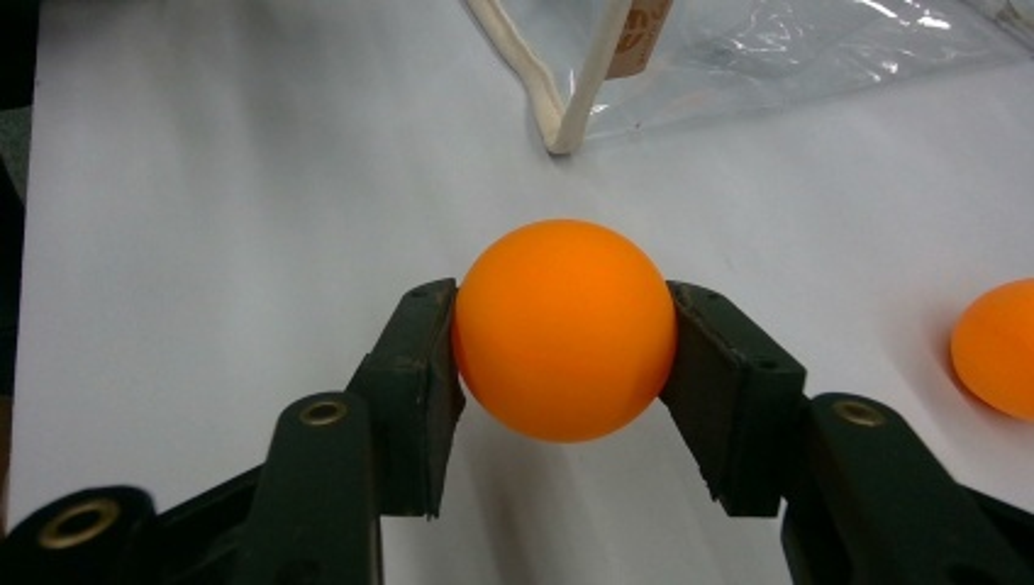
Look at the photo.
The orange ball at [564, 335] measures 3.3 centimetres across.
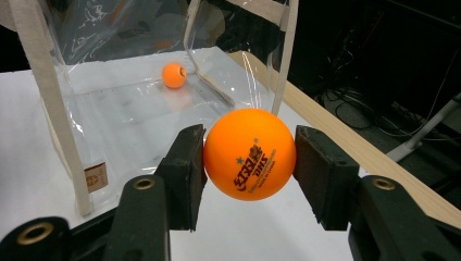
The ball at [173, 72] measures 3.8 centimetres across.
